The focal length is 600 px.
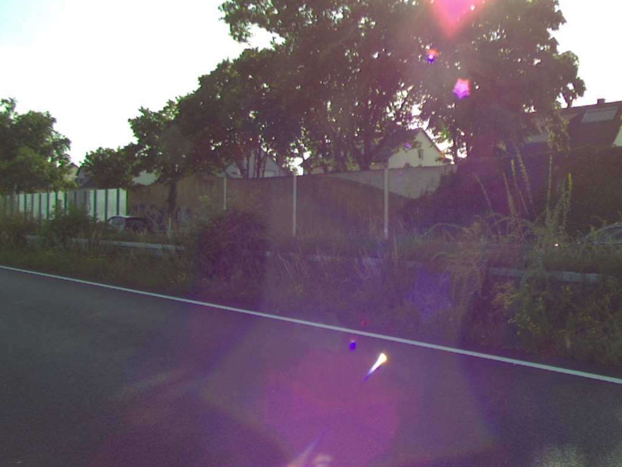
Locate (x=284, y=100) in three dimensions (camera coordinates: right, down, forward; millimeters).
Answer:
(-1361, -6797, 31388)

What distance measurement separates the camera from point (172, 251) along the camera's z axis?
42.5 feet

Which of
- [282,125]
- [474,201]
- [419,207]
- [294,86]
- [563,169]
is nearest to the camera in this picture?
[563,169]

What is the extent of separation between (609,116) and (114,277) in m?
38.2

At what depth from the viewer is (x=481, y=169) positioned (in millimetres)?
21113

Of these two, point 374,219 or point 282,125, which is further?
point 282,125

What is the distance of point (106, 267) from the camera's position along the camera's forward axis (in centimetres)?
1419

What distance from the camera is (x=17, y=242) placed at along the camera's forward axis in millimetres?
20066

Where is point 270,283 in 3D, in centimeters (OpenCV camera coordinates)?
(-61, 75, 958)

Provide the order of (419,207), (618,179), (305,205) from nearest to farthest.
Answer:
(618,179), (419,207), (305,205)

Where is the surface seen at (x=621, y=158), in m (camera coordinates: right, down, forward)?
(9.54, -2.23, 17.22)

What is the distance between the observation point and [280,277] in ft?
33.3

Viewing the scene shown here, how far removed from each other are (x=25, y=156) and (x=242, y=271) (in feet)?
214

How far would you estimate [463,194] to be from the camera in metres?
21.7

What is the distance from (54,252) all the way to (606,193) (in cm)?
1586

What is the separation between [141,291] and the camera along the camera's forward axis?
454 inches

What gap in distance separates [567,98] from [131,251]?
17337mm

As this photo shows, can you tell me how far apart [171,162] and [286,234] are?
99.6 feet

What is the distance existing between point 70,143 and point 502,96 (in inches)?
2679

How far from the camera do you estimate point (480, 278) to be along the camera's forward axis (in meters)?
7.24

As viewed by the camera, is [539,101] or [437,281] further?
[539,101]

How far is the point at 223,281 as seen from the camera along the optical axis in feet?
35.1

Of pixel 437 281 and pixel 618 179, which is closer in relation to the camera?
pixel 437 281
